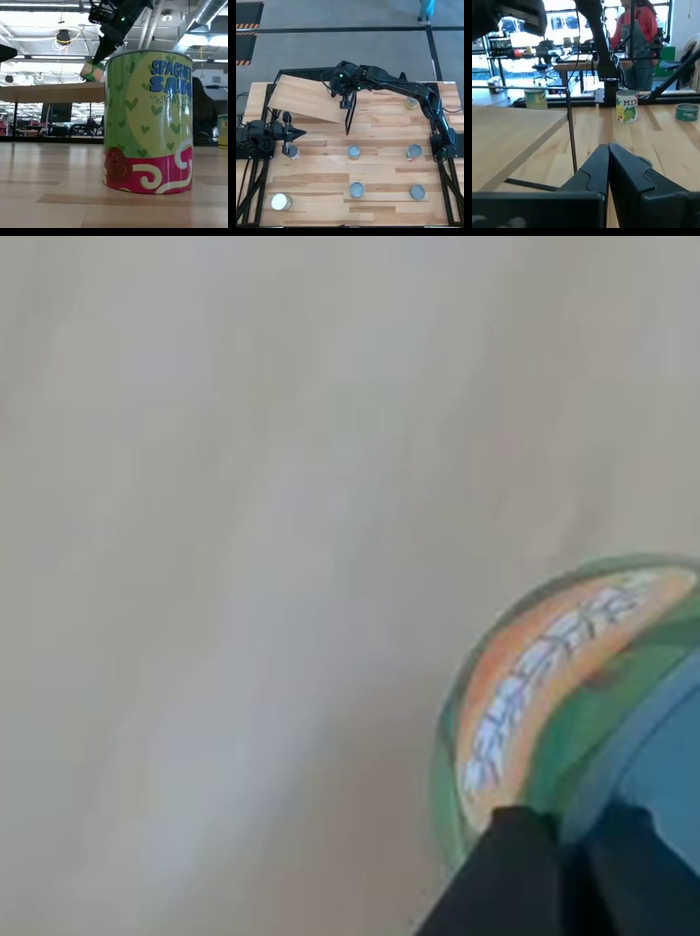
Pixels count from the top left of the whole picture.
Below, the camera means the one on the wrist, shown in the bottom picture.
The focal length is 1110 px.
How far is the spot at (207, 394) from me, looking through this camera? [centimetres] Roughly 20.2 centimetres
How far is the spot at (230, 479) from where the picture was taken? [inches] Roughly 7.8 inches
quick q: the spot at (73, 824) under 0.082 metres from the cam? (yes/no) No
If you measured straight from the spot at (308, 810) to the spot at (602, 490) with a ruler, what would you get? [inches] Roughly 3.5 inches
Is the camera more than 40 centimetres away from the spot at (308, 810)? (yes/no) No
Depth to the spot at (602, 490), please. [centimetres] Roughly 22.0 centimetres
